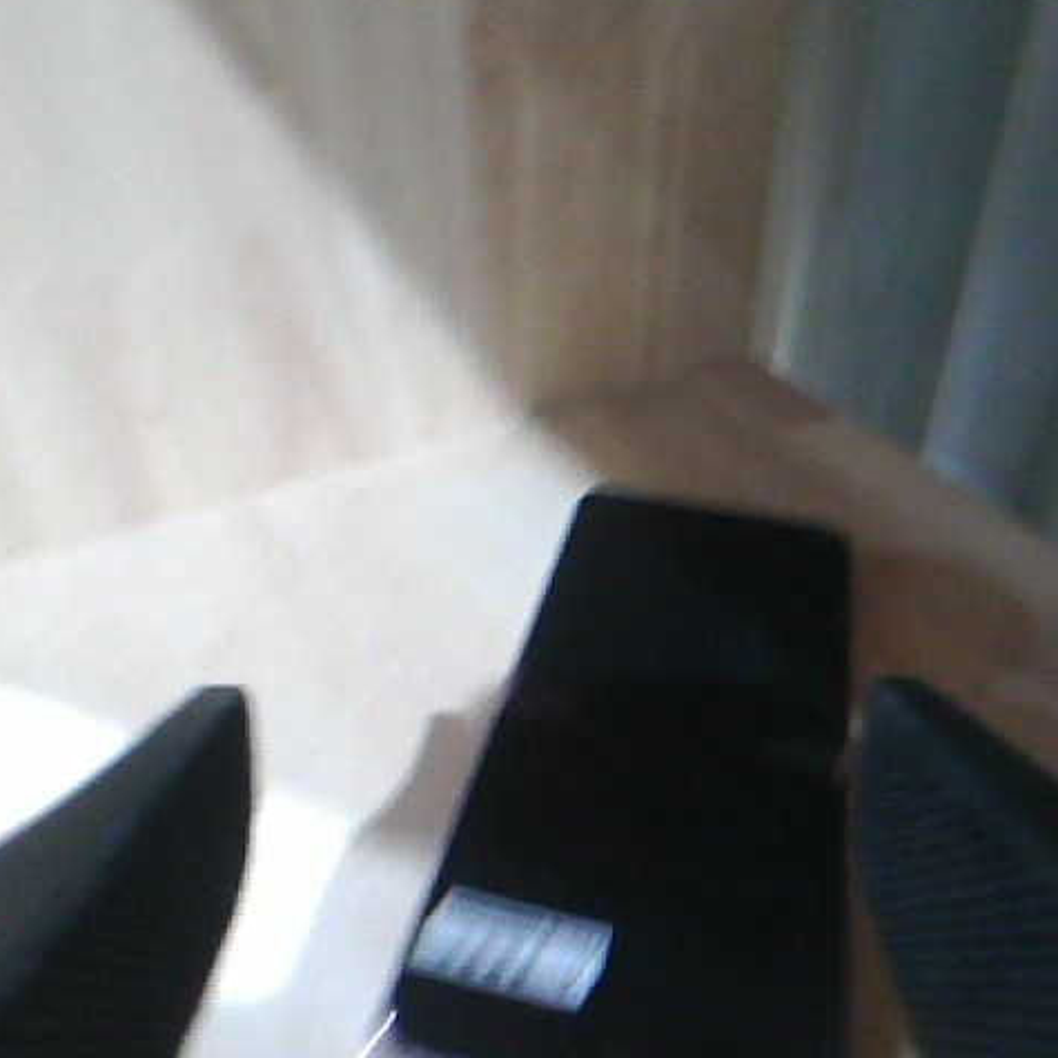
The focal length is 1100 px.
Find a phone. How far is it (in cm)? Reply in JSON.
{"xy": [635, 900], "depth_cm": 21.2}
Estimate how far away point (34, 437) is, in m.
0.284
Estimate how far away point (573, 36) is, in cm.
30.5
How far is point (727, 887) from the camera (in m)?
0.216
